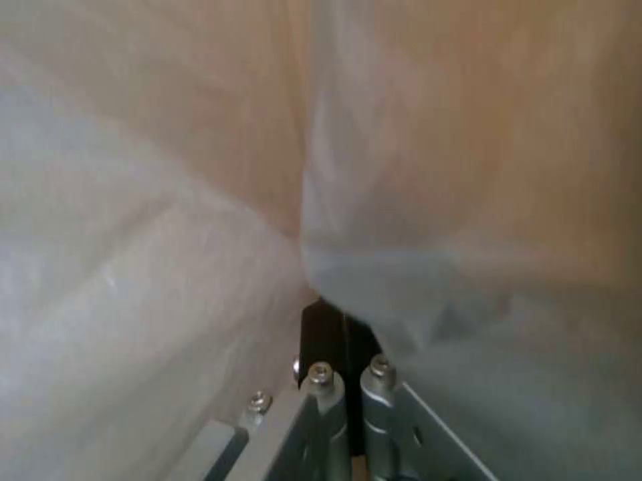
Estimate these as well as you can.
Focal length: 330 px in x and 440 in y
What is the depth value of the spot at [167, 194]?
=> approximately 0.140 meters
